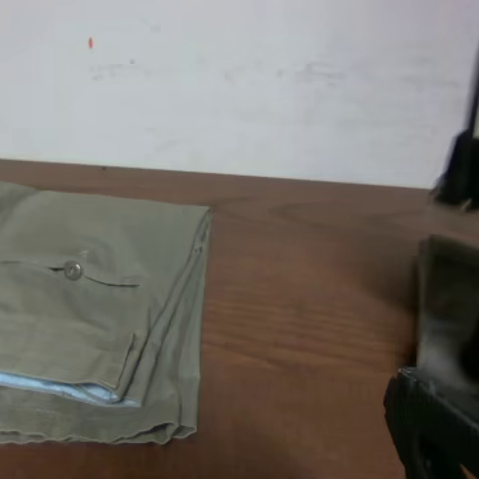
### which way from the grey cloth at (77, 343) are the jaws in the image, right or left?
right

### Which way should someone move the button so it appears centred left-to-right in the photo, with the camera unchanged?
right

